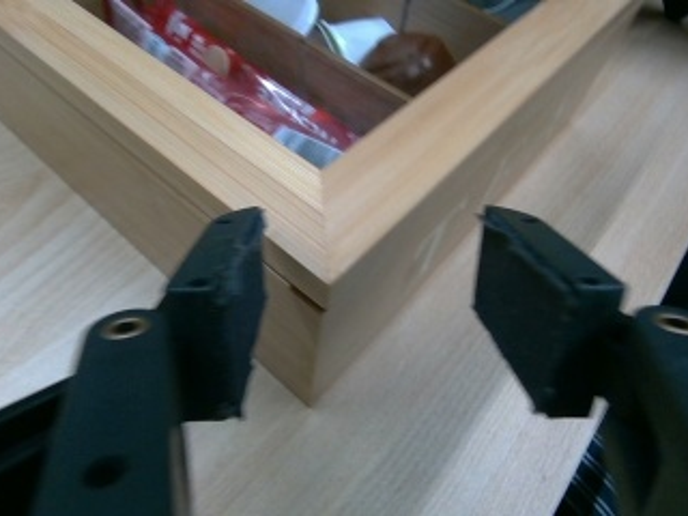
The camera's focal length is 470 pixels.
Query: The surface at (166, 173) and the surface at (420, 456): which of them is farther from the lens?
Result: surface at (420, 456)
Query: what is distance of the surface at (82, 142) to the camera
Measure in mm.
Result: 156
Query: Depth ordering question: the surface at (18, 155) in front of the surface at (145, 99) relative to the camera?
Result: no
